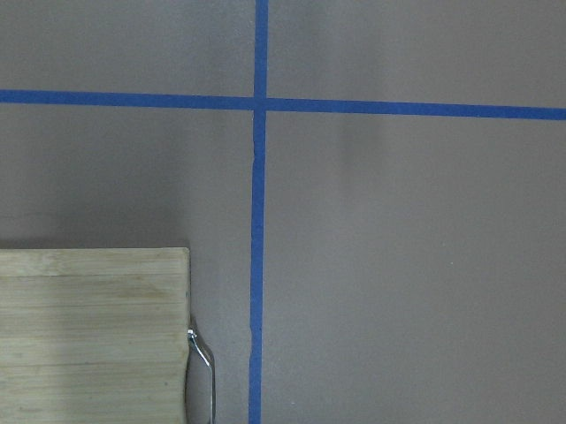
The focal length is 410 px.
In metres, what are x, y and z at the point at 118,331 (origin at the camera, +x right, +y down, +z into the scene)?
(-0.126, 0.092, 0.311)

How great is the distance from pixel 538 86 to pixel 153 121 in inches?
12.95

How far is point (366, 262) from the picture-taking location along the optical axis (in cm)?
34.6

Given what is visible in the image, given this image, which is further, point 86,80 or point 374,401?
point 374,401

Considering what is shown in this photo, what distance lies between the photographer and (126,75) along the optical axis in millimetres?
324

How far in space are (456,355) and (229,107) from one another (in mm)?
288

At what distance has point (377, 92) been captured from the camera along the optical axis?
0.343 m

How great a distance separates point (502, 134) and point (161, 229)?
30.0 centimetres

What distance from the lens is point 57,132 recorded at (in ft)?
1.049

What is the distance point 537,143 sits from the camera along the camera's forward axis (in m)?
0.357

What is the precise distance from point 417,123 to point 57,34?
29.8 centimetres

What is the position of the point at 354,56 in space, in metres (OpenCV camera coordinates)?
(0.058, -0.128, 0.340)

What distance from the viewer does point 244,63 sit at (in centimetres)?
33.2

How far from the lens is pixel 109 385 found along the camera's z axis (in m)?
0.311

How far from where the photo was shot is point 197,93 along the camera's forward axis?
0.329 metres

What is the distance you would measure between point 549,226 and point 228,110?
297mm

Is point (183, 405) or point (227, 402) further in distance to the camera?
point (227, 402)

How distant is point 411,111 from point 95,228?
276 millimetres

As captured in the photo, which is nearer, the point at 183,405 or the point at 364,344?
the point at 183,405

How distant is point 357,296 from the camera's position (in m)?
0.347

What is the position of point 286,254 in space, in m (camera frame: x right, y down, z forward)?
(0.002, 0.037, 0.340)
